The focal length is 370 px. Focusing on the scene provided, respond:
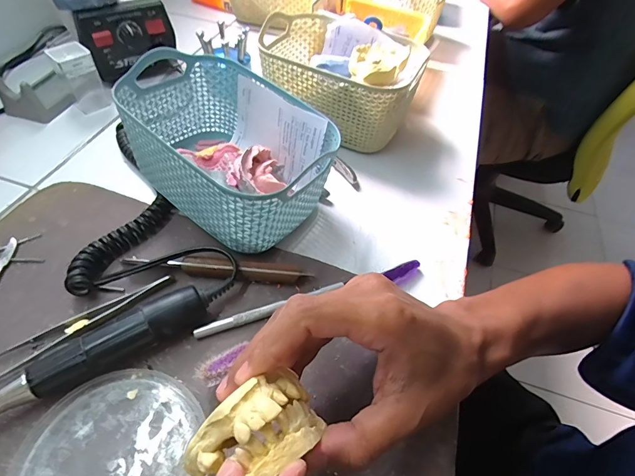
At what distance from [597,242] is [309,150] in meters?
1.505

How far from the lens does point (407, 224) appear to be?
344 millimetres

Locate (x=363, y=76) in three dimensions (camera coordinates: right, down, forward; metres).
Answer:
(0.044, -0.155, 0.350)

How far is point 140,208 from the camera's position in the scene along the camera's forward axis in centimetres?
32.7

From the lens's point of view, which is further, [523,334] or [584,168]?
[584,168]

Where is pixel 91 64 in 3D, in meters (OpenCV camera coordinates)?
(-0.238, -0.182, 0.385)

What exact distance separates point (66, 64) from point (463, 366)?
0.449m

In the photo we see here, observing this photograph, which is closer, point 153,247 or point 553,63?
point 153,247

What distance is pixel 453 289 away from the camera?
0.306m

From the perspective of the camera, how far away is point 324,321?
0.166 meters

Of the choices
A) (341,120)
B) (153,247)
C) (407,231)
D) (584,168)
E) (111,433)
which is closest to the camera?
(111,433)

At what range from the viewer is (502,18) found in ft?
2.322

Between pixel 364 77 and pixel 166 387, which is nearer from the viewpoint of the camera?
pixel 166 387

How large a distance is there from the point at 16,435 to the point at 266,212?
0.655 feet

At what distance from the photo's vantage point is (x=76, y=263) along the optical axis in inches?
10.65

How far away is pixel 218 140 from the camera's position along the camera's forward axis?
0.377 m

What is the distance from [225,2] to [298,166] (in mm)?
416

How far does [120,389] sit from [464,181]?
1.167ft

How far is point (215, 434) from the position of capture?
0.160m

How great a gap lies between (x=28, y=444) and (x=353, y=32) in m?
0.453

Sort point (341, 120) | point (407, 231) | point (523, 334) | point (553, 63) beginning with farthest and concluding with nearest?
1. point (553, 63)
2. point (341, 120)
3. point (407, 231)
4. point (523, 334)

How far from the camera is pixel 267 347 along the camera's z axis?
0.547ft

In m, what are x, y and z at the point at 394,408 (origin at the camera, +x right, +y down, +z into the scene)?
(0.037, 0.083, 0.178)
